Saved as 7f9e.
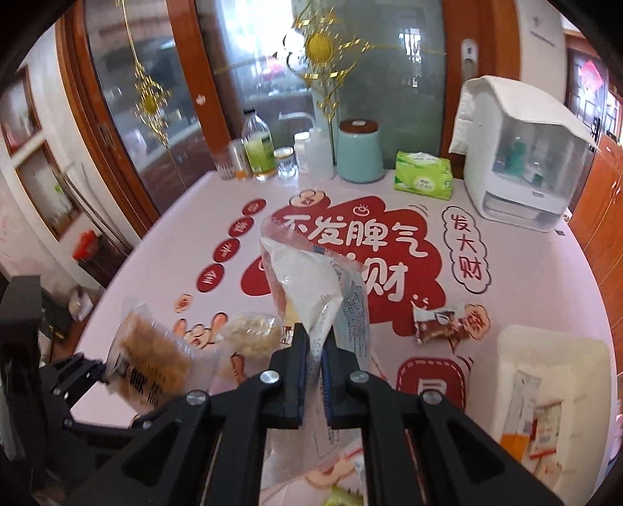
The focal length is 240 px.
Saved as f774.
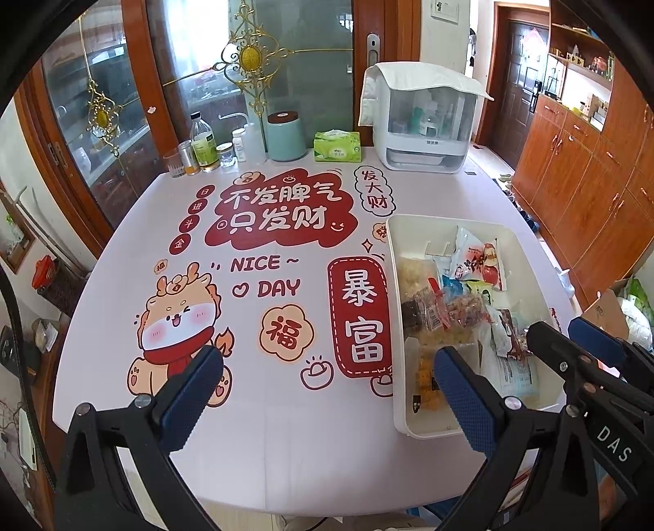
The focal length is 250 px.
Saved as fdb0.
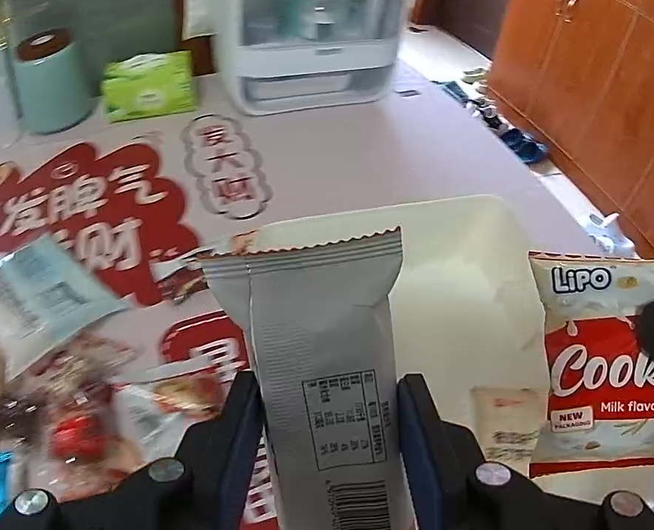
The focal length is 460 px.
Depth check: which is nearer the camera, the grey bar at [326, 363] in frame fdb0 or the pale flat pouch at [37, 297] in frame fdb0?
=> The grey bar.
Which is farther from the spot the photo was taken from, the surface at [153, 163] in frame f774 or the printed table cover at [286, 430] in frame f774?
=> The surface at [153, 163] in frame f774.
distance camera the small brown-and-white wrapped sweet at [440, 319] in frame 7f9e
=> 27 cm.
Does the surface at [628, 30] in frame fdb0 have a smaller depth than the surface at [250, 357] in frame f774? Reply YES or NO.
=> NO.
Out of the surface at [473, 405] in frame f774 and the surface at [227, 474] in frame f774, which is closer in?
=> The surface at [473, 405] in frame f774.
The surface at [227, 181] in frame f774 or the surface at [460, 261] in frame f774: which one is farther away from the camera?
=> The surface at [227, 181] in frame f774.
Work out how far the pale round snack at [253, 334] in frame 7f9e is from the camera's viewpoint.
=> 27 cm.
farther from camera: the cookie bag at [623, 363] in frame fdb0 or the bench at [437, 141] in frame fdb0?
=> The bench.
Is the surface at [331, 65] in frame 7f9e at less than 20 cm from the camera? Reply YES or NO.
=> NO.
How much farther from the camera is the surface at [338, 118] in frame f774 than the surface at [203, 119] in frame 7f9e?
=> 12 cm.
